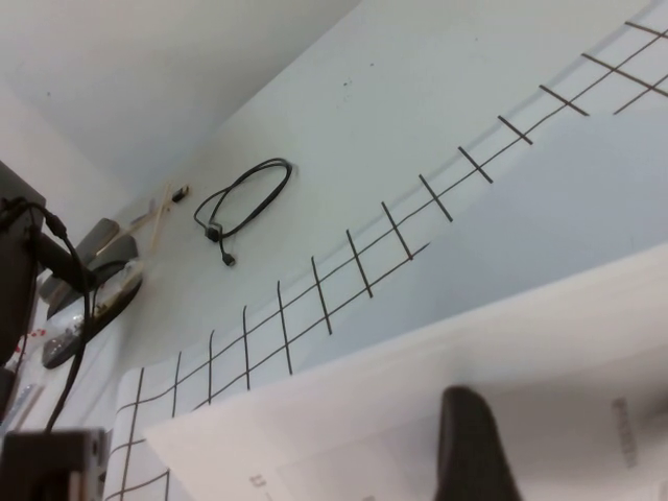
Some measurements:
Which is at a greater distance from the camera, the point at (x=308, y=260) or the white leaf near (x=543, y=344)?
The point at (x=308, y=260).
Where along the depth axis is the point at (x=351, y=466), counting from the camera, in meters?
0.143 m.
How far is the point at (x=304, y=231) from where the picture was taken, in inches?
24.1 in.
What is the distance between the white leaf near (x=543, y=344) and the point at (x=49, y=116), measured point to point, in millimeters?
961 mm.
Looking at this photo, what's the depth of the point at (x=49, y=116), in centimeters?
94.1 cm.
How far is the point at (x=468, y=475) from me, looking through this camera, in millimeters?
84 mm.
